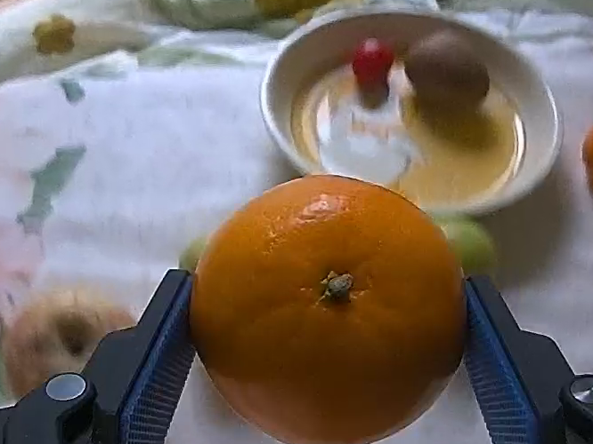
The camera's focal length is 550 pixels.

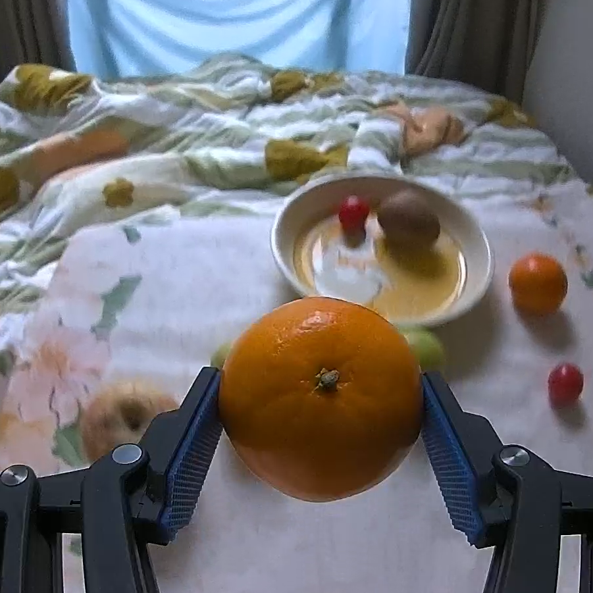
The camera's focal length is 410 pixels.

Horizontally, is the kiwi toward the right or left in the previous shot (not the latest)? right
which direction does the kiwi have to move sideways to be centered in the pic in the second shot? left
